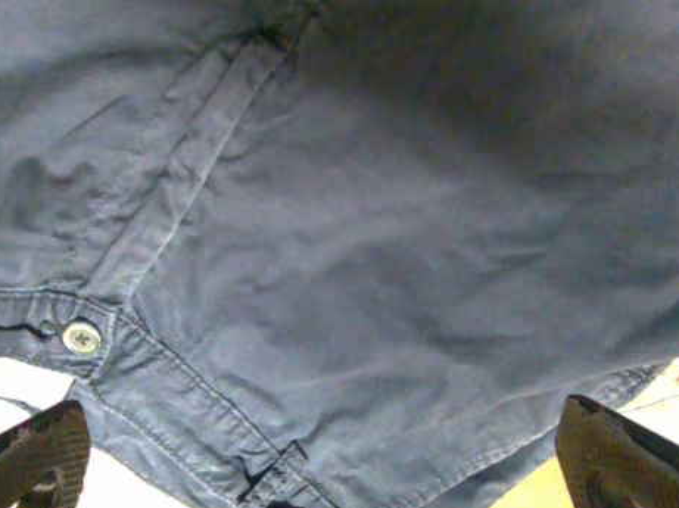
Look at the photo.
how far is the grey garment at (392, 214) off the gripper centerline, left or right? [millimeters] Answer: Right by 34 mm.
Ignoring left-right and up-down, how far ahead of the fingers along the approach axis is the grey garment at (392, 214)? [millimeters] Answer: 144 mm.
